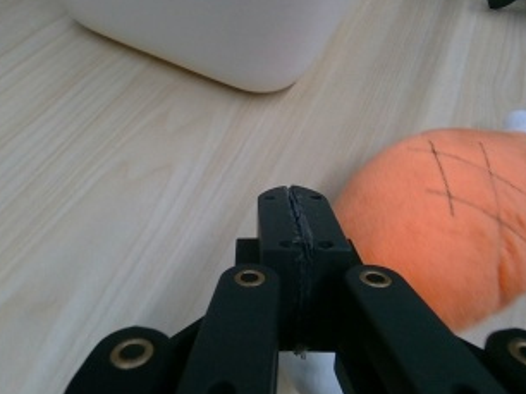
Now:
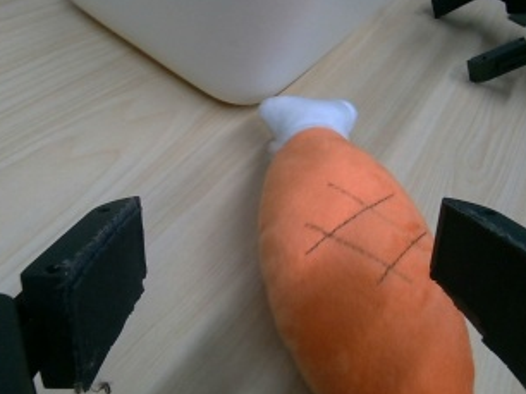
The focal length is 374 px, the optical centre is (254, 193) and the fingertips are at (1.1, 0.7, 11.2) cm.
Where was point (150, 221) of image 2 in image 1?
[220, 225]
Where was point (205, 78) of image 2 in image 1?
[233, 73]
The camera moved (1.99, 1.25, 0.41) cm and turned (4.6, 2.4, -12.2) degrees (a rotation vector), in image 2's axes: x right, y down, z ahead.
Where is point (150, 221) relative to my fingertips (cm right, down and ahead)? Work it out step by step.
Same point in image 1: (220, 225)
Lens distortion: small
With the camera's turn undone = (220, 225) rotated by (-4.6, -2.4, 12.2) degrees = (195, 246)
Parallax in x = 195 − 150 = 45 px
Pixels from centre = 195 − 254 = -59 px
Depth = (focal length × move right − pixels from centre × move ahead) ÷ parallax = (374 × 1.99 − (-59) × 0.41) ÷ 45 = (744.26 − (-24.19)) ÷ 45 = 768.45 ÷ 45 = 17.1 cm
Right of the camera = (x − centre x) × depth ÷ focal length = (150 − 254) × 17.1 ÷ 374 = -4.8 cm
Down from the camera = (y − centre y) × depth ÷ focal length = (221 − 193) × 17.1 ÷ 374 = 1.3 cm
From the fingertips = (right, down, depth) − fingertips = (-4.8, 1.3, 17.1) − (1.1, 0.7, 11.2) = (-5.9, 0.6, 5.9) cm
Between the fingers? no
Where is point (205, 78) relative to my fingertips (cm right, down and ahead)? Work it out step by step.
Same point in image 1: (233, 73)
Lens distortion: small
With the camera's turn undone = (233, 73) rotated by (-4.6, -2.4, 12.2) degrees = (240, 102)
Parallax in x = 240 − 205 = 35 px
Pixels from centre = 240 − 254 = -14 px
Depth = (focal length × move right − pixels from centre × move ahead) ÷ parallax = (374 × 1.99 − (-14) × 0.41) ÷ 35 = (744.26 − (-5.74)) ÷ 35 = 750 ÷ 35 = 21.4 cm
Right of the camera = (x − centre x) × depth ÷ focal length = (205 − 254) × 21.4 ÷ 374 = -2.8 cm
Down from the camera = (y − centre y) × depth ÷ focal length = (78 − 193) × 21.4 ÷ 374 = -6.6 cm
From the fingertips = (right, down, depth) − fingertips = (-2.8, -6.6, 21.4) − (1.1, 0.7, 11.2) = (-3.9, -7.3, 10.2) cm
Between the fingers? no
